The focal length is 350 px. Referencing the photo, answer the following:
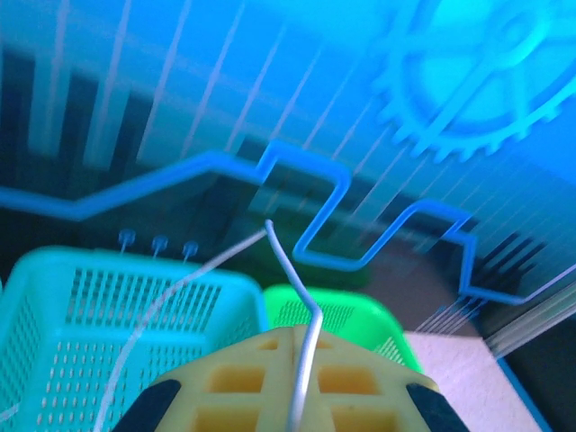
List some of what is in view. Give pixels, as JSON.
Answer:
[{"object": "pale cable", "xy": [288, 268]}]

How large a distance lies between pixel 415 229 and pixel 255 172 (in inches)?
10.32

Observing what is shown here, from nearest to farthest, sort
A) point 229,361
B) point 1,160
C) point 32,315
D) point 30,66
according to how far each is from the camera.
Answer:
point 229,361 < point 30,66 < point 1,160 < point 32,315

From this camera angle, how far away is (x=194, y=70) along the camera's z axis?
0.955 ft

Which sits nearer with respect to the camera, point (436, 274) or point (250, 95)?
point (250, 95)

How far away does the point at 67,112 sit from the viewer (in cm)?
29.1

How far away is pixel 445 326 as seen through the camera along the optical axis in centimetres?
75.2

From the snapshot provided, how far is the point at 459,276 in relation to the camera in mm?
624

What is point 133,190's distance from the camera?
1.168ft

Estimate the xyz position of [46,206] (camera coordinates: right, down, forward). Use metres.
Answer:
(-0.242, -0.009, 0.347)

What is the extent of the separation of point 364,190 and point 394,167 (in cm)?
4.4

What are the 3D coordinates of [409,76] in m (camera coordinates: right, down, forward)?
(0.119, -0.136, 0.339)

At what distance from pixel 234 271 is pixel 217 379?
41.3 centimetres

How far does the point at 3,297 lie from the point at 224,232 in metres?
0.22

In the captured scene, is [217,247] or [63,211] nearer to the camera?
[63,211]

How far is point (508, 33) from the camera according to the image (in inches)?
13.08

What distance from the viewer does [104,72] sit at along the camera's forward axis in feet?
0.91

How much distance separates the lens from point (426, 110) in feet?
1.22
